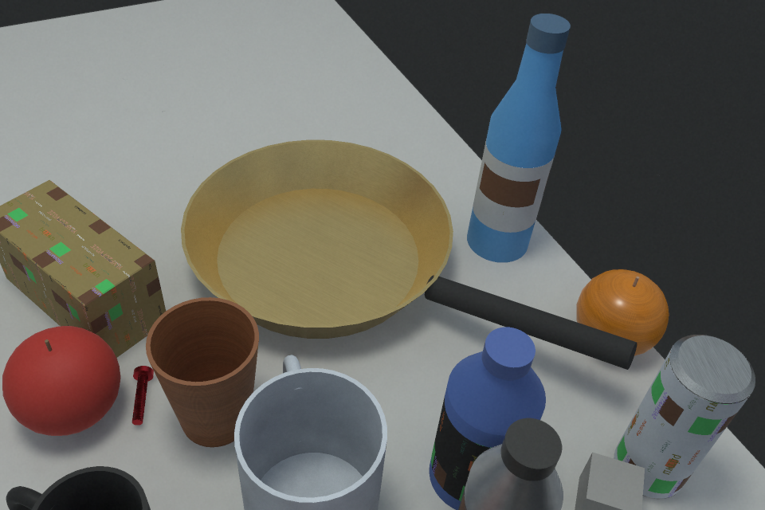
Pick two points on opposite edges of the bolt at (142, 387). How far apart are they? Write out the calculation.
True span: about 4.5 cm
Edge pixels: (142, 423), (143, 366)
Span in the image = sqrt((143 - 142)^2 + (423 - 366)^2) = 57 px
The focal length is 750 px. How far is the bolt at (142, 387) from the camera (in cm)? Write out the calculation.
Depth = focal length * true span / span in the image = 750 * 4.5 / 57 = 59.2 cm
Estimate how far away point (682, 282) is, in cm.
155.5
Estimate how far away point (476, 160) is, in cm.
81.8
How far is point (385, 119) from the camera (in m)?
0.859
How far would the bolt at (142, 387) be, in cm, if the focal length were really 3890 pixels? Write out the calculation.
Depth = focal length * true span / span in the image = 3890 * 4.5 / 57 = 307.1 cm
